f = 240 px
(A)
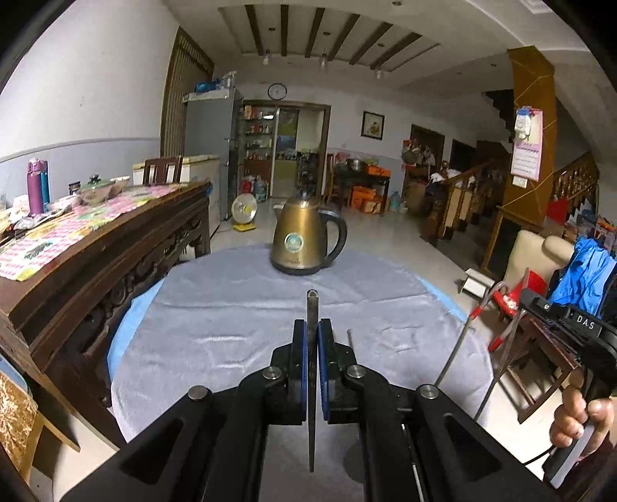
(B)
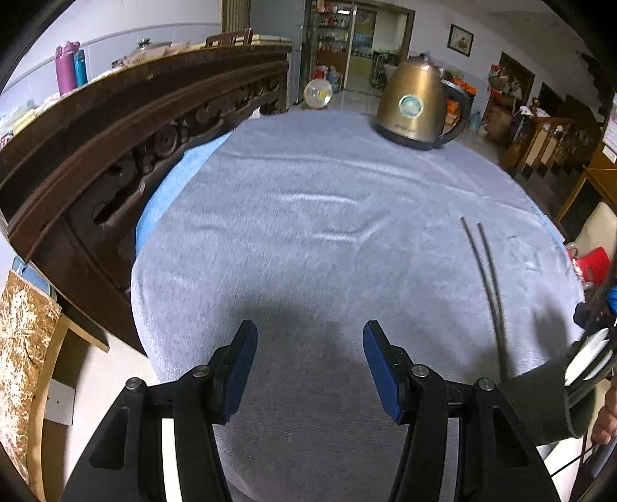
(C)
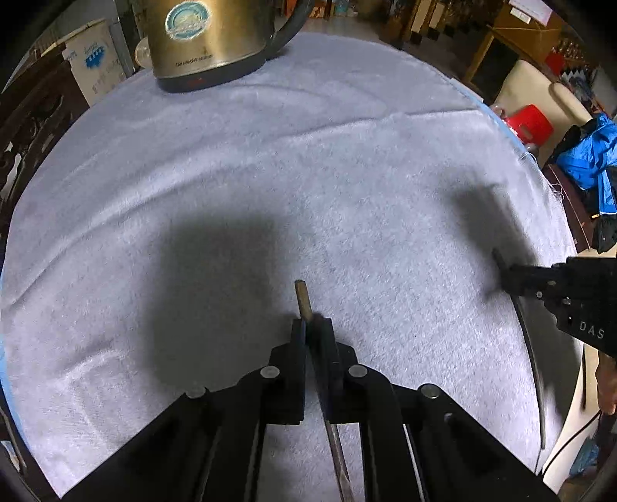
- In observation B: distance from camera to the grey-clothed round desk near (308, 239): 0.25 meters.
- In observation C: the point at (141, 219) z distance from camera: 0.14 meters.
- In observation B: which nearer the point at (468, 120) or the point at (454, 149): The point at (468, 120).
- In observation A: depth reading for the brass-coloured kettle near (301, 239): 0.64 meters.
